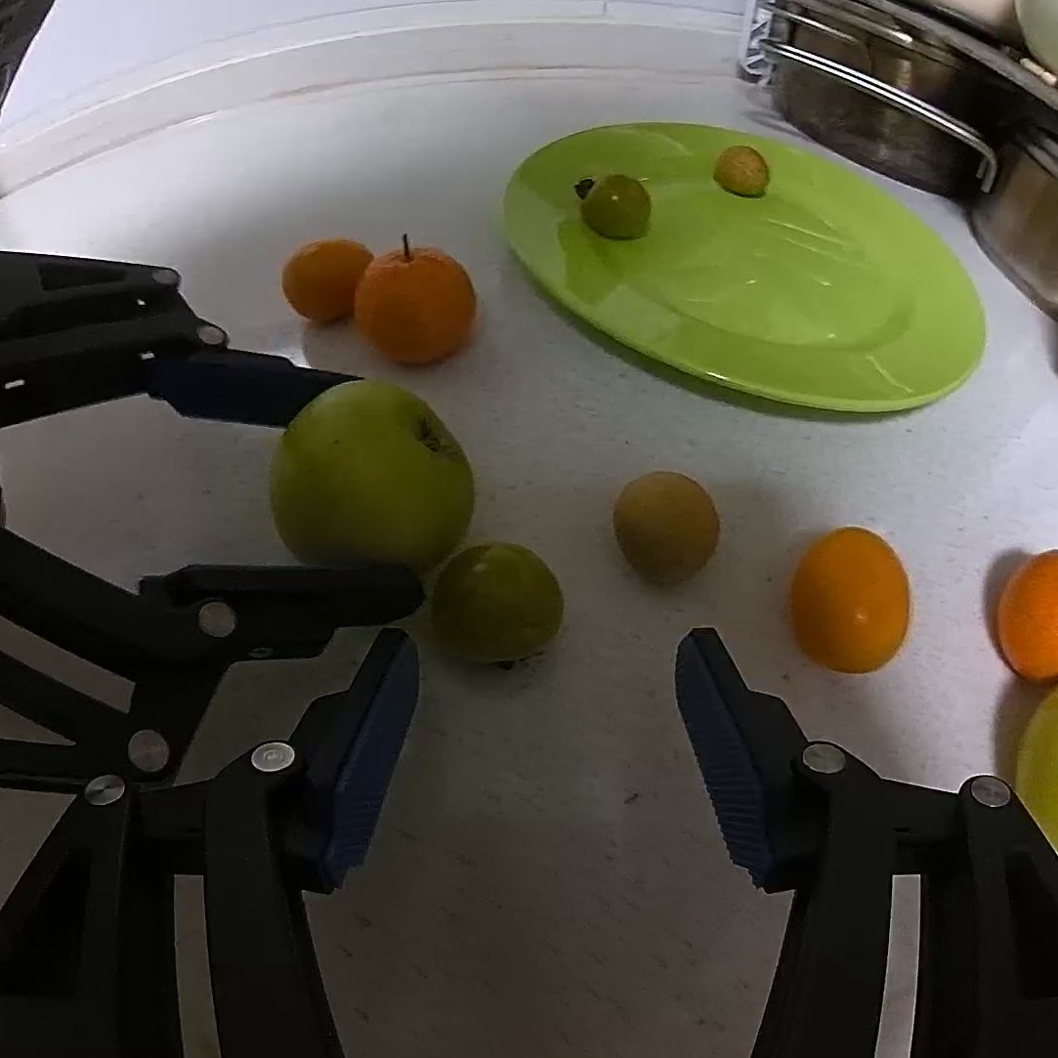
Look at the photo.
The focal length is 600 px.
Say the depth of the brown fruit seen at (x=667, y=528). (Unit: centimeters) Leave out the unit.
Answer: 14.1
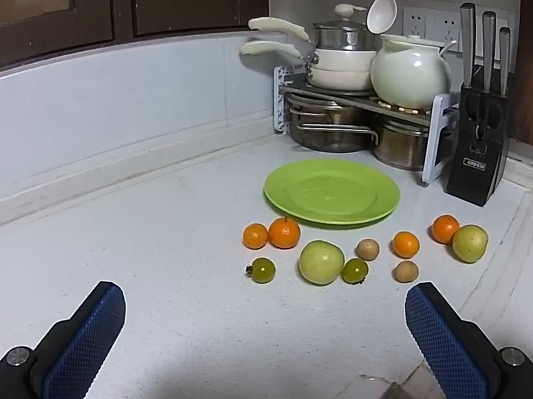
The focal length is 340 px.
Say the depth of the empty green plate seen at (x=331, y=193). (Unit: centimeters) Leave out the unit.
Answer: 55.1
